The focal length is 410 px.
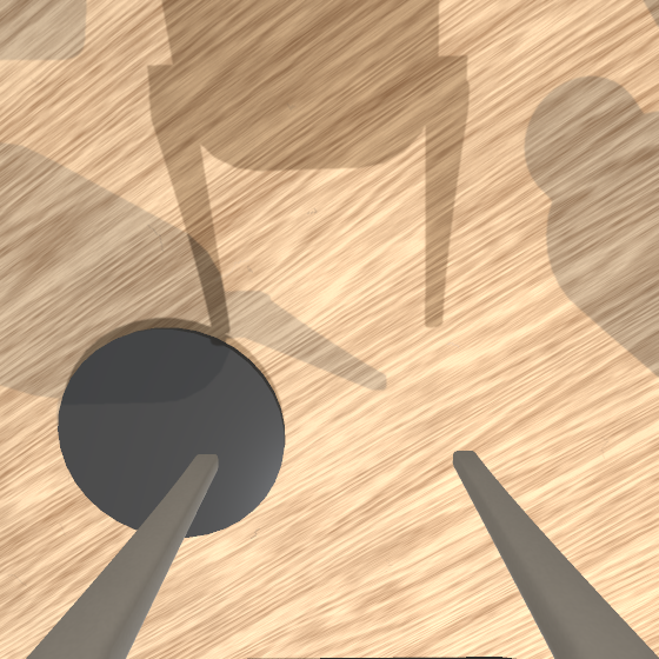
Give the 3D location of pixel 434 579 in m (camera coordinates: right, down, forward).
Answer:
(0.047, 0.111, 0.180)

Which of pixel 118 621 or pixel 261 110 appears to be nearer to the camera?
pixel 118 621

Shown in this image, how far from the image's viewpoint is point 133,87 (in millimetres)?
139

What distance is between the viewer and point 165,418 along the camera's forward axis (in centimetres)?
15.9

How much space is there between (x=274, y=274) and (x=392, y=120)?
0.068 metres

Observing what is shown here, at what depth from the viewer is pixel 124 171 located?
5.69 inches

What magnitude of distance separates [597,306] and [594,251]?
0.069 ft

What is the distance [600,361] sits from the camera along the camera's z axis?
0.160 m

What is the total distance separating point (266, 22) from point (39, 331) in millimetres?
138

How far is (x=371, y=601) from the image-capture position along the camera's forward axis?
182mm

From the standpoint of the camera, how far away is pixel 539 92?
0.140 metres

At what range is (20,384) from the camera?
16.0 centimetres

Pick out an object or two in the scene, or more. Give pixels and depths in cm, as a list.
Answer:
- coaster (170, 420): 16.0 cm

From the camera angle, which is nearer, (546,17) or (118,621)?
(118,621)

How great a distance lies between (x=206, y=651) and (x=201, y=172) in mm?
209

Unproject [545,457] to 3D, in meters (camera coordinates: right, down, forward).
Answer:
(0.089, 0.053, 0.169)

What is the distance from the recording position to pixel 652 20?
13.6cm

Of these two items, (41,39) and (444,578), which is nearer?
(41,39)
